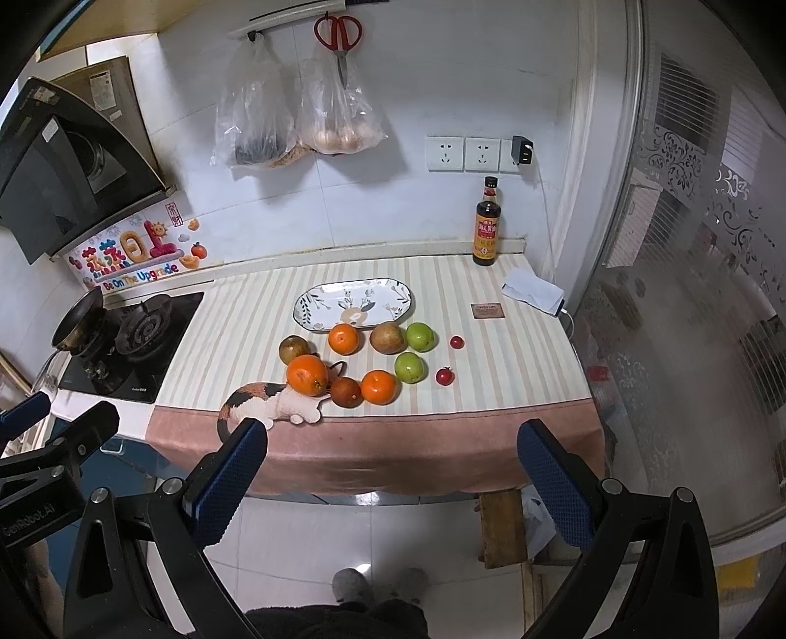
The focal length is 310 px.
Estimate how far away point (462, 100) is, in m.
0.508
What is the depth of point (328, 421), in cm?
53.2
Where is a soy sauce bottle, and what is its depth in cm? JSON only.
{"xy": [487, 212], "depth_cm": 66.9}
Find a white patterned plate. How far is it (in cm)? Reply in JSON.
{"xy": [358, 303], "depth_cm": 71.8}
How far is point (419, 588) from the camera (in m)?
0.841
